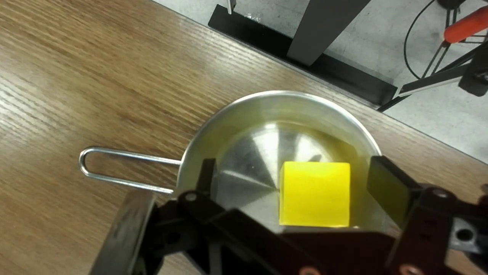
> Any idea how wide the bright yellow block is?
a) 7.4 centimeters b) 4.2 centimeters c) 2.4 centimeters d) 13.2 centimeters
b)
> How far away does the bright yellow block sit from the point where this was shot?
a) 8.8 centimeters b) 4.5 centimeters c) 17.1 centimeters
c)
